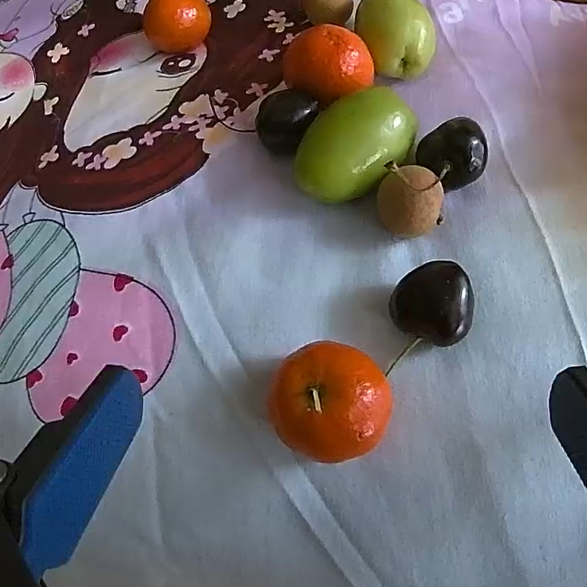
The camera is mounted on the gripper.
Pick the tangerine as your reference: is the cherry to the left or to the right in the frame?
right
Is the tangerine narrow enough to be grasped by fingers that can open only to 5 centimetres?
Yes.
Relative to the photo, should the tangerine be pushed down or up so it arrives at the cherry?
up
